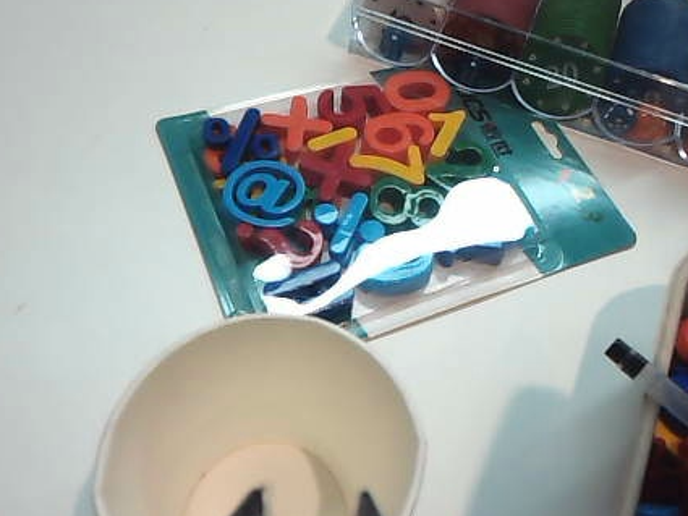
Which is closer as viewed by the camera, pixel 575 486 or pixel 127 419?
pixel 127 419

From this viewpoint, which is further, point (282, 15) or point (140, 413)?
point (282, 15)

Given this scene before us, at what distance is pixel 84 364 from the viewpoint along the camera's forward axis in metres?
0.27

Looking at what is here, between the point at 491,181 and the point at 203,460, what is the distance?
16.7 cm

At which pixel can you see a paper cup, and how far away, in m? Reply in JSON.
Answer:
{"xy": [143, 395], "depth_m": 0.183}

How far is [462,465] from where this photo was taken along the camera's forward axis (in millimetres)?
263

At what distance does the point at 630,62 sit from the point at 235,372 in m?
0.23

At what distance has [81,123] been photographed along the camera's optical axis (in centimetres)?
32.5

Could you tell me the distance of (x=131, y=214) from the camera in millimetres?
304

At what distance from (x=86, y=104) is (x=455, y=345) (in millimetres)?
193

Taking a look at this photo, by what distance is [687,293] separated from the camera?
0.26 metres

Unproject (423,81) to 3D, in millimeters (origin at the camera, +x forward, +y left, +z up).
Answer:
(340, -37, 83)

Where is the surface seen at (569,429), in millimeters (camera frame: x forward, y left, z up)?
(273, -84, -64)

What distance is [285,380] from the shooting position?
0.21 m

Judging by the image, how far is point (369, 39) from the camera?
354 mm

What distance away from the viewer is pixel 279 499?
249mm

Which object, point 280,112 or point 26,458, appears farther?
point 280,112

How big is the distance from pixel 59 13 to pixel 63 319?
16.4cm
